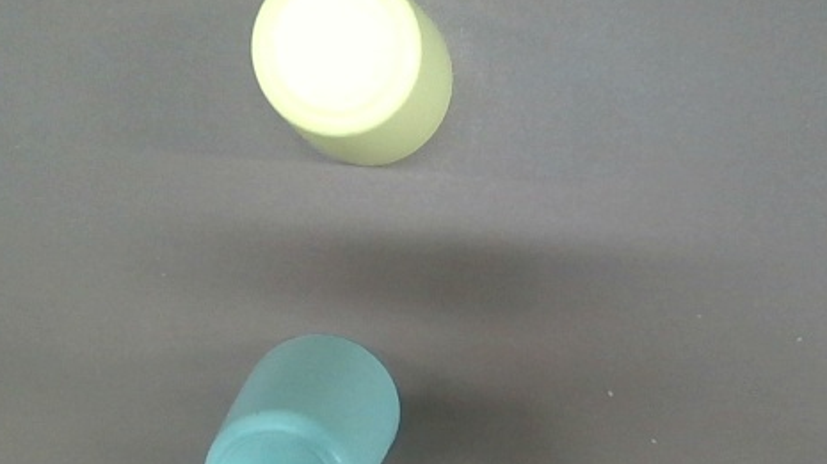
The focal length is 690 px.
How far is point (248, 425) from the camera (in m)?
0.25
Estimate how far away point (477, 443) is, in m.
0.33
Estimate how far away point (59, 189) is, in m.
0.32
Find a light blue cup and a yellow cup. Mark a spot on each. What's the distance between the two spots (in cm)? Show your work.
Light blue cup: pixel (310, 429), depth ≈ 24.6 cm
Yellow cup: pixel (349, 59), depth ≈ 22.6 cm
Difference in the image plane ≈ 12.7 cm
Depth difference = 24.6 − 22.6 = 2.0 cm
Total distance = √(difference in the image plane² + depth difference²) = √(12.7² + 2.0²) = 12.9 cm
